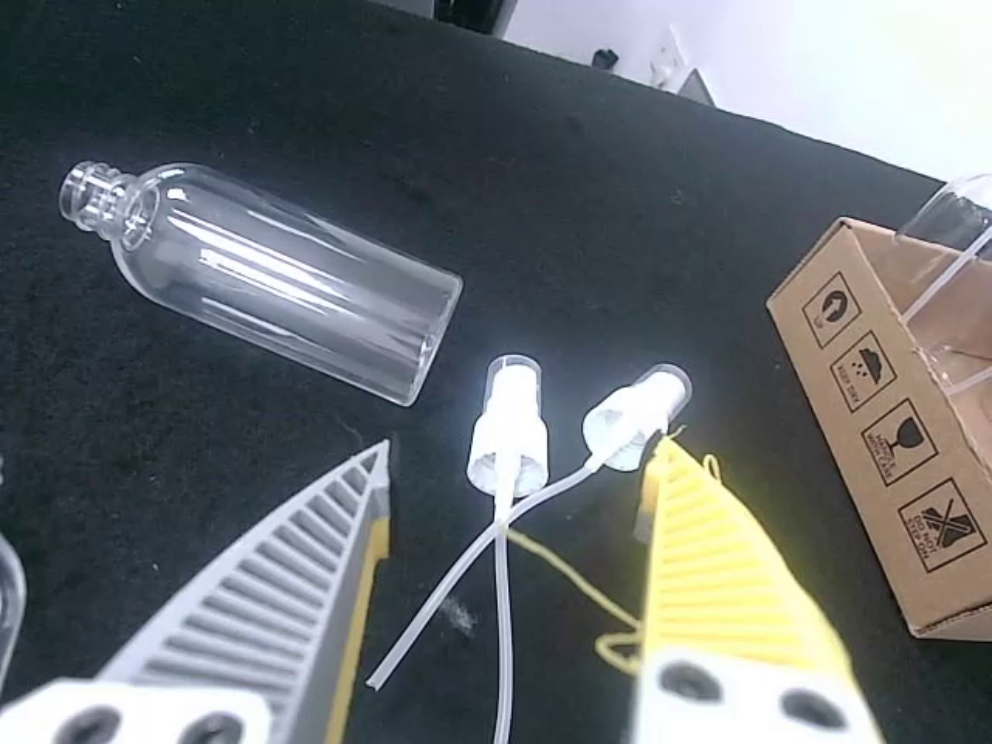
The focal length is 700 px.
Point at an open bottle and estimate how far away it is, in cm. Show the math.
Location: (279, 281)
Opposite edges: (62, 183), (439, 345)
Size in pixels = sqrt((439 - 62)^2 + (345 - 183)^2) = 410 px
Real size: about 12.2 cm
Depth = focal length * real size / size in pixels = 700 * 12.2 / 410 = 20.8 cm
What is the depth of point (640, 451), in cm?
23.9
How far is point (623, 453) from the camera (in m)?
0.238
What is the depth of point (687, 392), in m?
0.261
